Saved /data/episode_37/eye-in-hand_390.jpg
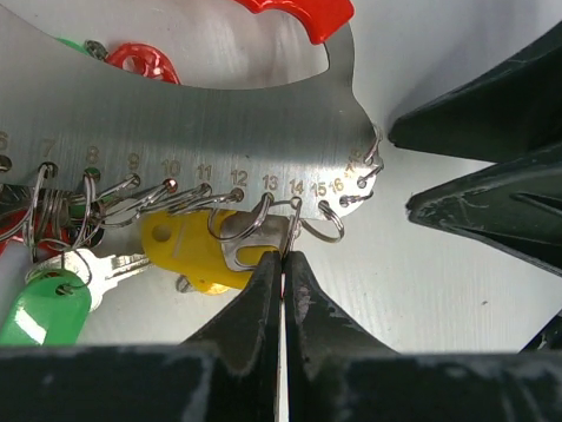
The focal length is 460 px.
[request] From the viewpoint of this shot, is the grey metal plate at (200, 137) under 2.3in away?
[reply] no
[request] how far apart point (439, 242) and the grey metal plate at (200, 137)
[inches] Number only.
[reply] 6.4
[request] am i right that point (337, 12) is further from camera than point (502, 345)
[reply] no
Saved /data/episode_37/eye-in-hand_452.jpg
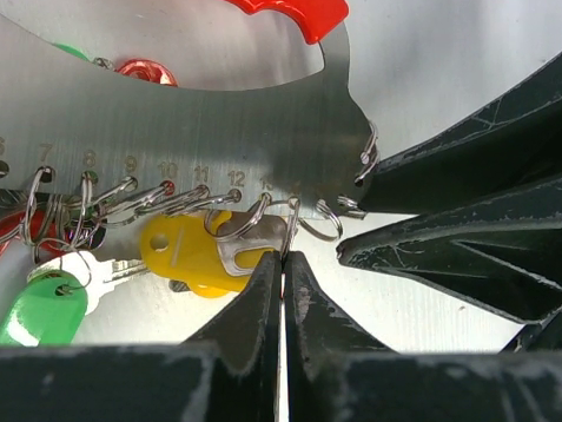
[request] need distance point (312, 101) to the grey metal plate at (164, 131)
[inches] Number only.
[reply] 1.9
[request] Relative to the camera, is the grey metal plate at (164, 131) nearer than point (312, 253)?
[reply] yes
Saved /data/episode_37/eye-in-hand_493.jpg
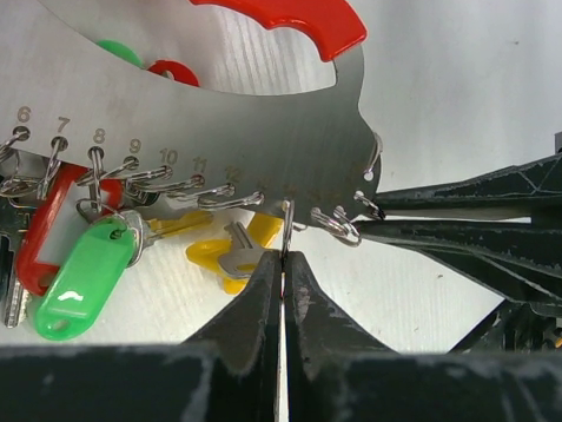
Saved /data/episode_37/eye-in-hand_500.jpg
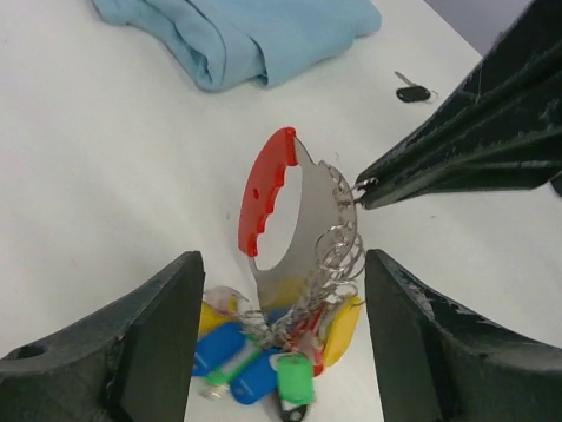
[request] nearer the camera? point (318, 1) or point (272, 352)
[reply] point (272, 352)
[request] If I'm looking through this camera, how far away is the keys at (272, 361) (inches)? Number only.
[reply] 11.5
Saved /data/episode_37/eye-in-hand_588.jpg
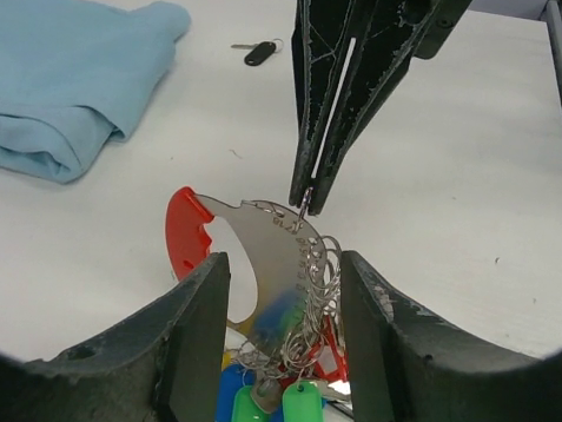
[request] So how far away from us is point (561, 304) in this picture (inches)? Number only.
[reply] 13.0
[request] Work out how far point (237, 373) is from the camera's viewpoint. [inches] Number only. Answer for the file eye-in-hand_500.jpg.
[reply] 11.9
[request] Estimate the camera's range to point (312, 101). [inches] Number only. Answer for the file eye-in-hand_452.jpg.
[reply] 5.9
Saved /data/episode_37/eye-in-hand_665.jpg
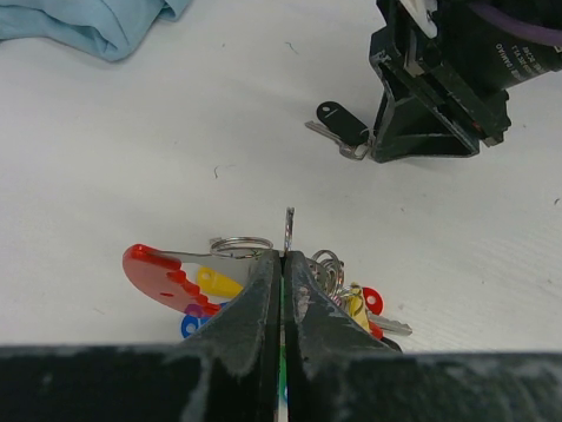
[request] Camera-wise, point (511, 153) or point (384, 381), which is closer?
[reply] point (384, 381)
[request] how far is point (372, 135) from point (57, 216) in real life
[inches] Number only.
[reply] 9.3
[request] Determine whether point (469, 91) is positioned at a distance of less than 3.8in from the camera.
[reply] no
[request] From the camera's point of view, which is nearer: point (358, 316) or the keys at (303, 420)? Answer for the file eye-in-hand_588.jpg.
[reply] point (358, 316)
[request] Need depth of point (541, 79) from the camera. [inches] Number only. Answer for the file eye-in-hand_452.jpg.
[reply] 5.6
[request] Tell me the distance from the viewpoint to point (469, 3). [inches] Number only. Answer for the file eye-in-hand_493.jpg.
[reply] 10.5
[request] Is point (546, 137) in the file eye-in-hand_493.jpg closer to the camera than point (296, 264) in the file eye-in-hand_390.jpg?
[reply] no
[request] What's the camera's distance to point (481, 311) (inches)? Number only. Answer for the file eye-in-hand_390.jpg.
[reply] 11.5
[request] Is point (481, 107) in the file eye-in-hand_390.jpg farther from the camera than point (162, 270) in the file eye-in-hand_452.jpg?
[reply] yes
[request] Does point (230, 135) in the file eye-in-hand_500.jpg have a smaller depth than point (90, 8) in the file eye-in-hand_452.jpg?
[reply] no
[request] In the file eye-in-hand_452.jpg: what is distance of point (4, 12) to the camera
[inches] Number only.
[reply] 4.6
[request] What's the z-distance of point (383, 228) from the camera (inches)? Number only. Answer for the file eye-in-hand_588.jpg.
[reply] 14.7
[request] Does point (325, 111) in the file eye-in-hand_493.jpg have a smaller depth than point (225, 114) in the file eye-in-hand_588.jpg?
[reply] yes
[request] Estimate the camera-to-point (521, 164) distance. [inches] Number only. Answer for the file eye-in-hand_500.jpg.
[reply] 6.9
